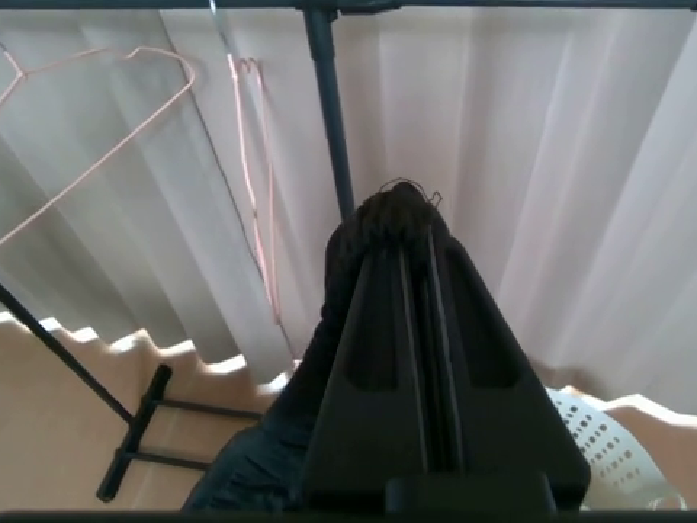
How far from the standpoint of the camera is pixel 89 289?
4.826 ft

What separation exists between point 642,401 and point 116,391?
5.289 feet

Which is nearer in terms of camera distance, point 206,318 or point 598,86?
point 598,86

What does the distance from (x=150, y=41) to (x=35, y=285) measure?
108.2 centimetres

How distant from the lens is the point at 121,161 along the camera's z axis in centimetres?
96.8

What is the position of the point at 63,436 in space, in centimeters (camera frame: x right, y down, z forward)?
(-86.0, 53.1, 148.7)

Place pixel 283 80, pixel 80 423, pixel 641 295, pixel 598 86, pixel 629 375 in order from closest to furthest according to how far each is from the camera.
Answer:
1. pixel 598 86
2. pixel 283 80
3. pixel 641 295
4. pixel 629 375
5. pixel 80 423

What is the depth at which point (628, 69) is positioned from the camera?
61.2 cm

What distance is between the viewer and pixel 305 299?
123.3cm

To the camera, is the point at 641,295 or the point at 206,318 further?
the point at 206,318

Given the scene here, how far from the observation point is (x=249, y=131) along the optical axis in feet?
2.943

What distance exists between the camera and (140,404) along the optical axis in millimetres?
1486

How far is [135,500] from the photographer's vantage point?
1327 mm

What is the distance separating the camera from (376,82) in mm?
699

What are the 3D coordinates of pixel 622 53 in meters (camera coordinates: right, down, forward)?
(0.363, -0.276, 0.600)

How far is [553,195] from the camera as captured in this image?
805mm

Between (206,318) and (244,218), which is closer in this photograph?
(244,218)

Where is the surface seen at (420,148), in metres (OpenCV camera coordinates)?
(0.125, -0.192, 0.802)

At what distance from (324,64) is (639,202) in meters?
0.605

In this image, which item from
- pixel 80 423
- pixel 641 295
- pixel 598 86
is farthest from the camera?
pixel 80 423

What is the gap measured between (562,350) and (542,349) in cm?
5.0

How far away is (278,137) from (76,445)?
1212 millimetres

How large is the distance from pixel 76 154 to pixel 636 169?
1058 mm
